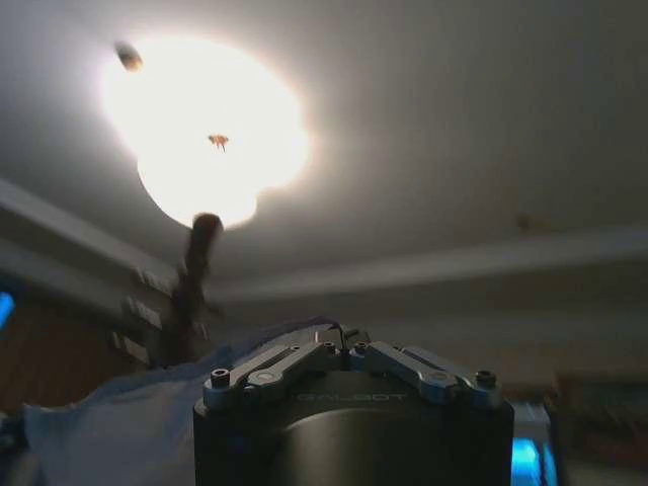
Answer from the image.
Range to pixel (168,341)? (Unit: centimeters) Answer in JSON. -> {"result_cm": 97.8}
